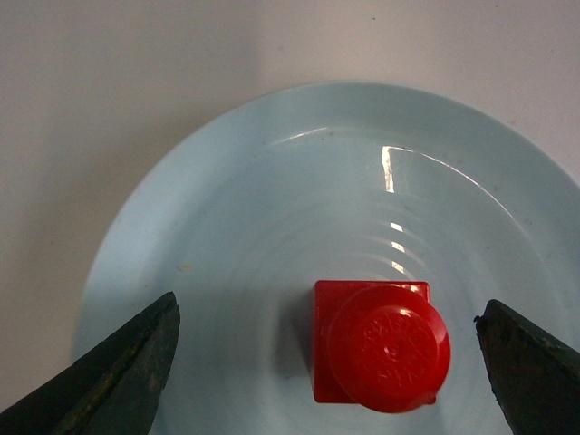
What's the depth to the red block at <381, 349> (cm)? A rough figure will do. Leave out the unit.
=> 7
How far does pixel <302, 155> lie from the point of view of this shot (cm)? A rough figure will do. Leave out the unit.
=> 15
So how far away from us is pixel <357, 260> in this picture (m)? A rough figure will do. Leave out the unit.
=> 0.14
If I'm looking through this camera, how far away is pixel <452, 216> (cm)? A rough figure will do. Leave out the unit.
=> 14
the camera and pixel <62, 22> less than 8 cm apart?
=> No.
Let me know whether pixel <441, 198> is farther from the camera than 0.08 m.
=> Yes.
